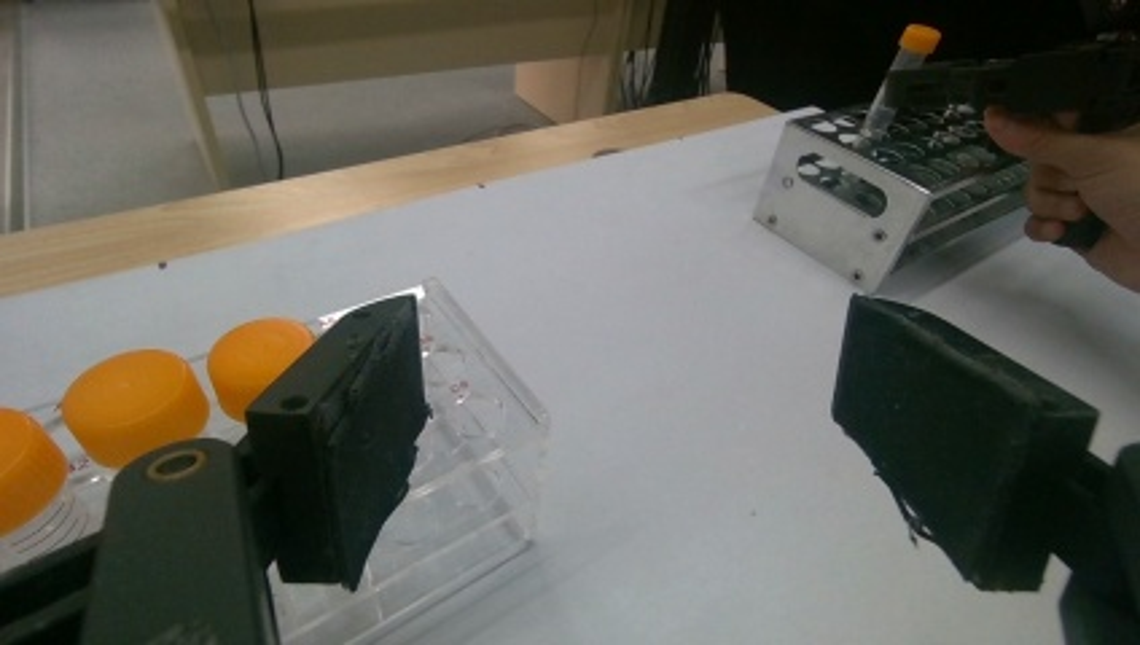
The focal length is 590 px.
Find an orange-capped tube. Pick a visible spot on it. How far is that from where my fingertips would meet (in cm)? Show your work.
Where the fingertips would meet: pixel (621, 332), depth: about 11.2 cm
Orange-capped tube: pixel (259, 348), depth: about 11.7 cm
Ahead = object depth - fingertip depth = 11.7 - 11.2 = 0.5 cm
Right of the fingertips: about -7.2 cm
Down from the fingertips: about 0.3 cm
Distance = sqrt(ahead^2 + right^2 + down^2) = sqrt(0.5^2 + (-7.2)^2 + 0.3^2) = 7.2 cm
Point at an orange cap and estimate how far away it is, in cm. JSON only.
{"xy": [135, 407], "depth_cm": 10.4}
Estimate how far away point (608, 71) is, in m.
1.762
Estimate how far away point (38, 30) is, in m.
2.370
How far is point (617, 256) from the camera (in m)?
0.369
